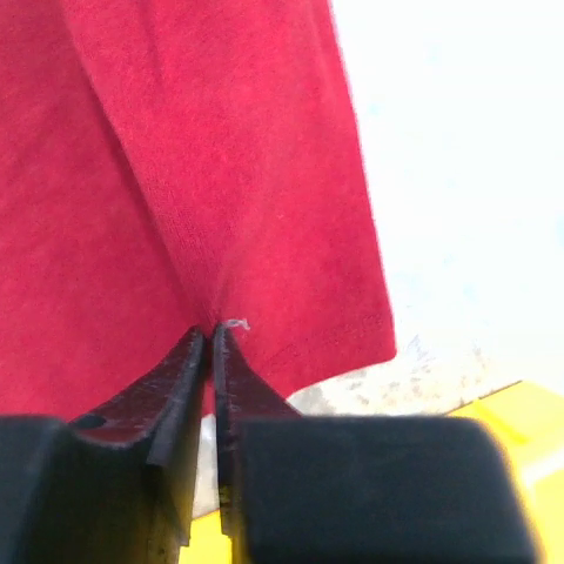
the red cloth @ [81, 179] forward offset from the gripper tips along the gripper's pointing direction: 0.06 m
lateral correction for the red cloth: left
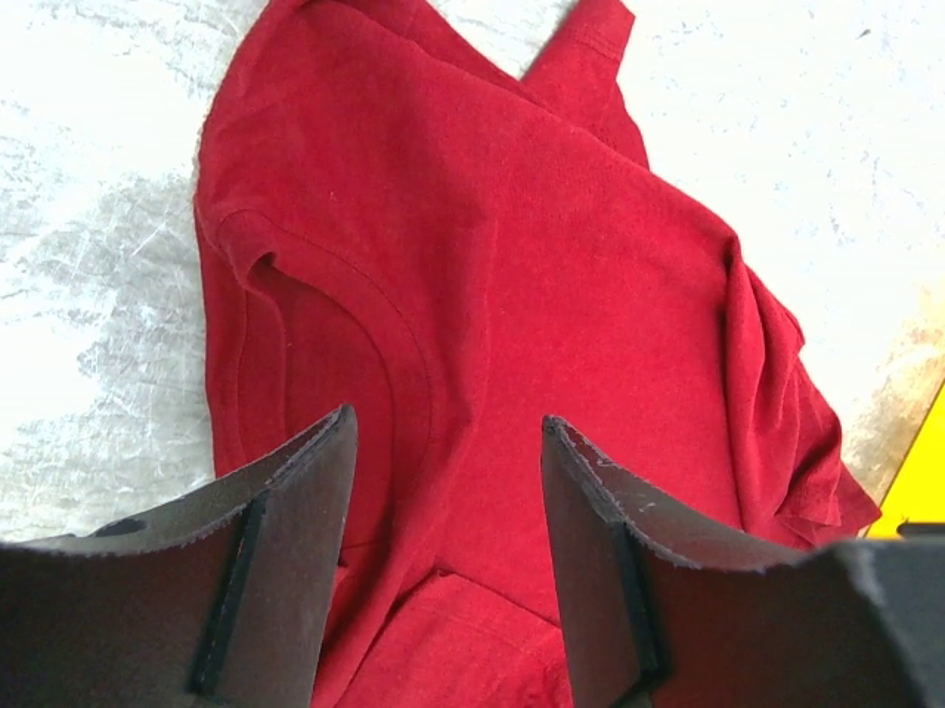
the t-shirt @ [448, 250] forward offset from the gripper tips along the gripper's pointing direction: 0.12 m
